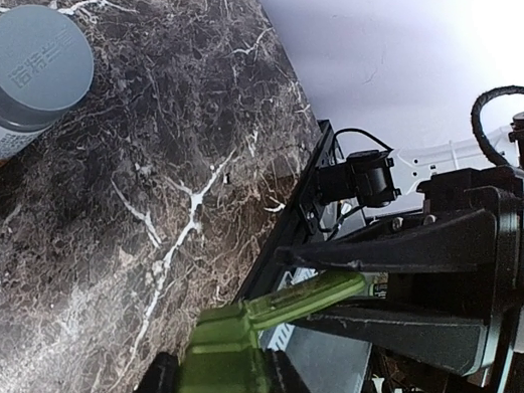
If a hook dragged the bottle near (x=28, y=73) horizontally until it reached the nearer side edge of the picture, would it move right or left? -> Left
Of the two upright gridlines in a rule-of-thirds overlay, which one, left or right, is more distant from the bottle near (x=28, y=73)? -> Right
